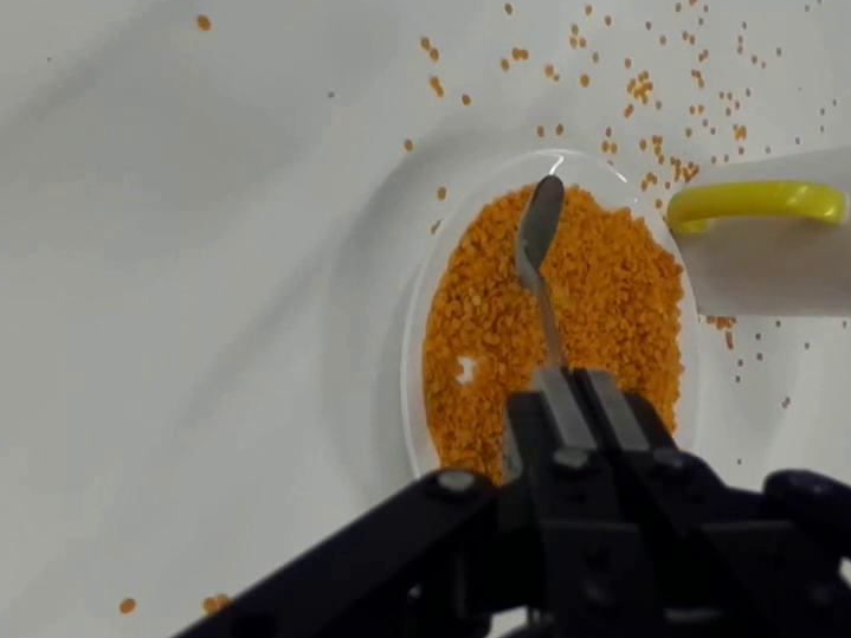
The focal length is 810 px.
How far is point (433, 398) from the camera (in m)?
0.302
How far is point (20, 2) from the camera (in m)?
0.221
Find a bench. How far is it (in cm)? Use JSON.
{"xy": [84, 431], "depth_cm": 22.9}
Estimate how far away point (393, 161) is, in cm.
30.1
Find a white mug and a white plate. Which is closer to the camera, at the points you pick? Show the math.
White mug: at (786, 265), depth ≈ 37.0 cm
White plate: at (414, 373), depth ≈ 30.3 cm
Compare the depths: 30.3 < 37.0
Closer to the camera: white plate
